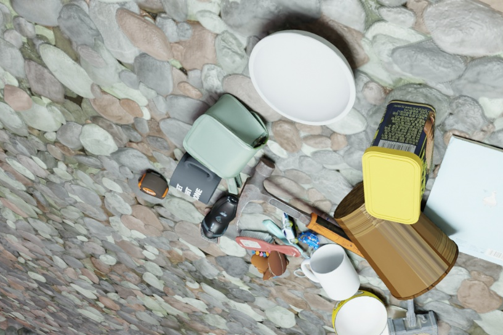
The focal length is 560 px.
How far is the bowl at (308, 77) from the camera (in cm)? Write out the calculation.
Edge pixels: (250, 77), (354, 77)
Physical size parallel to the image plane ≈ 13.8 cm
Size in pixels = 354 - 250 = 104 px
Distance = focal length * physical size / size in pixels = 560 * 13.8 / 104 = 74.3 cm
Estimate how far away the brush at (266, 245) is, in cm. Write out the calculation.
Edge pixels: (235, 240), (300, 251)
Physical size parallel to the image plane ≈ 13.4 cm
Size in pixels = sqrt((300 - 235)^2 + (251 - 240)^2) = 66 px
Distance = focal length * physical size / size in pixels = 560 * 13.4 / 66 = 113.7 cm
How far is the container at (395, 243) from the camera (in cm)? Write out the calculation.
Edge pixels: (347, 193), (437, 283)
Physical size parallel to the image plane ≈ 20.2 cm
Size in pixels = sqrt((437 - 347)^2 + (283 - 193)^2) = 127 px
Distance = focal length * physical size / size in pixels = 560 * 20.2 / 127 = 89.1 cm
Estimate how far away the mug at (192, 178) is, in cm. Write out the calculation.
Edge pixels: (175, 167), (216, 189)
Physical size parallel to the image plane ≈ 8.2 cm
Size in pixels = sqrt((216 - 175)^2 + (189 - 167)^2) = 47 px
Distance = focal length * physical size / size in pixels = 560 * 8.2 / 47 = 97.7 cm
